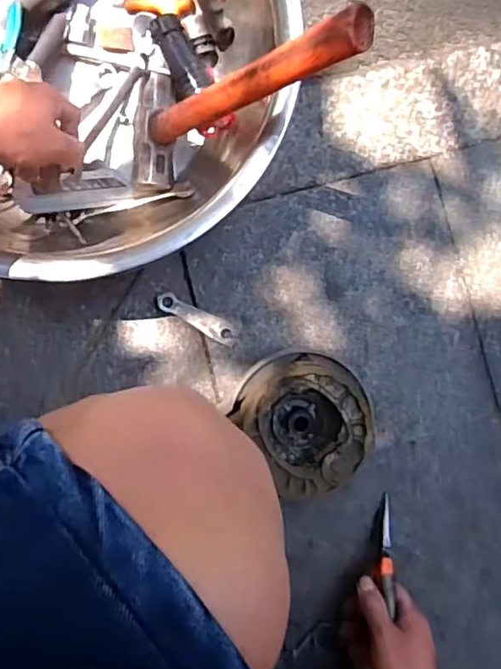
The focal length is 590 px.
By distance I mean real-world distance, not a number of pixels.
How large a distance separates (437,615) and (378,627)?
13.0cm

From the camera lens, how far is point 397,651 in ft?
1.918

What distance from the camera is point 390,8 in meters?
0.623

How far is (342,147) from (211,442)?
504 millimetres

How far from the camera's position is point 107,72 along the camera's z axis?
58.9cm

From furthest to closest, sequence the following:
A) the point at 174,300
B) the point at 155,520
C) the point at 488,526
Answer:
1. the point at 488,526
2. the point at 174,300
3. the point at 155,520

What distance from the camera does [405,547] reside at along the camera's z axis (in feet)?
2.264

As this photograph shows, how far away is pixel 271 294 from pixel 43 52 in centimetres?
34.4

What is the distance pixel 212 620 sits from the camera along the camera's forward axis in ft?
0.600

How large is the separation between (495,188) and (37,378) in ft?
1.790

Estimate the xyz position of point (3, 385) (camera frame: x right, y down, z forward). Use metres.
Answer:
(-0.251, 0.045, 0.606)

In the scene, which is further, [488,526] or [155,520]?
[488,526]

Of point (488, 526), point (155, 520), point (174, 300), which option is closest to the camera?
point (155, 520)

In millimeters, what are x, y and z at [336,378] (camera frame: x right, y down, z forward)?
(85, 37, 601)

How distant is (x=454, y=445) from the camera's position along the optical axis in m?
0.687

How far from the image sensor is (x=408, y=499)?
0.685 m

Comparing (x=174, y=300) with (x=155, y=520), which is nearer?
(x=155, y=520)

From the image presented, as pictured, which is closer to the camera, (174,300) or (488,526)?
(174,300)

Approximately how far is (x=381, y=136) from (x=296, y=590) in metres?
0.502

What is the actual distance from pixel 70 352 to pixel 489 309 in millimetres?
464

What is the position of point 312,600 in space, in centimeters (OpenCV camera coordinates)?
(6.4, 27.0, 67.6)

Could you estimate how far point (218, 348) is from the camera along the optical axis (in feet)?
2.111

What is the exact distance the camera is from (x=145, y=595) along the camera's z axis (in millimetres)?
179
